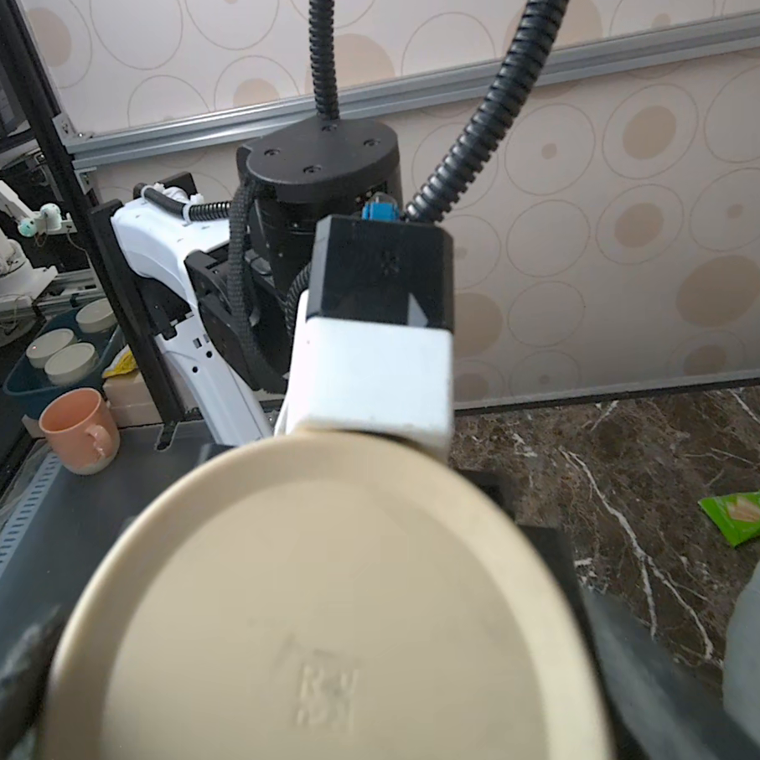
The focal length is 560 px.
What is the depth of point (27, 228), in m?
1.246
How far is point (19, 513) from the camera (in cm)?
81.2
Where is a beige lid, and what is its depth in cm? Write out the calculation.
Pixel: (312, 706)
Opposite edges: (68, 625), (575, 623)
Apparent size = sqrt((575 - 68)**2 + (625 - 623)**2) = 507 px
Real size ~ 6.7 cm
Distance = focal length * real size / apparent size = 560 * 6.7 / 507 = 7.4 cm
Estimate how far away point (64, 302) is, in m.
1.286
